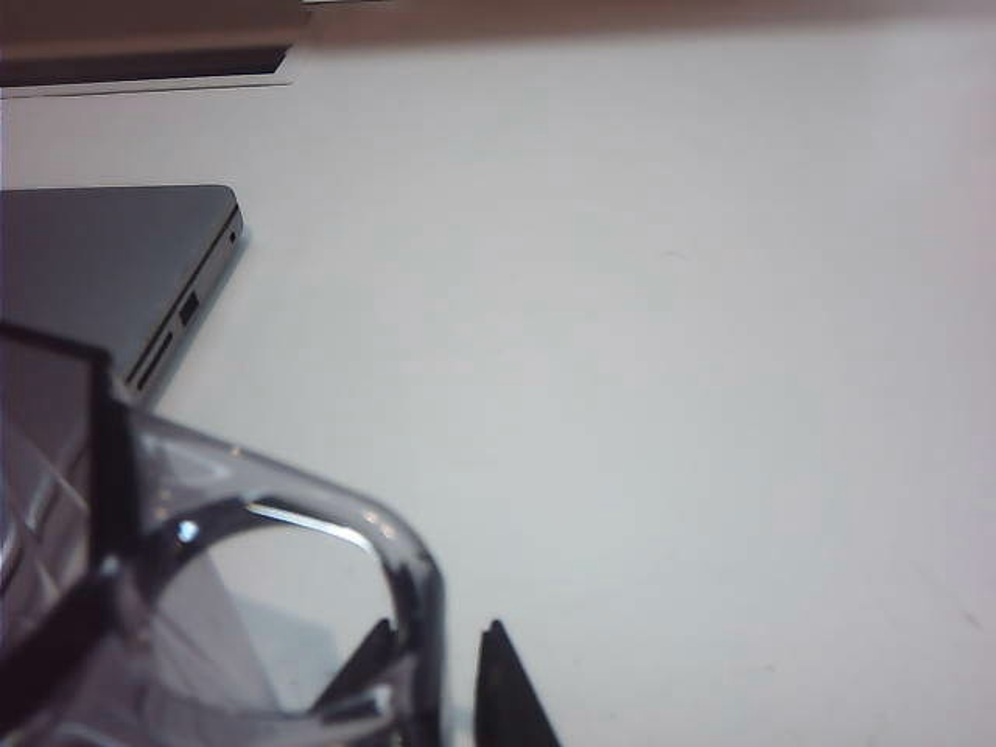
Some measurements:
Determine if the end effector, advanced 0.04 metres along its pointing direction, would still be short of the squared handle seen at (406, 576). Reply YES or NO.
YES.
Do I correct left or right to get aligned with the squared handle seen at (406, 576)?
Left.
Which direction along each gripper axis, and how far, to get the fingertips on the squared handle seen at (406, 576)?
Left 0.017 metres, down 0.051 metres and forward 0.059 metres.
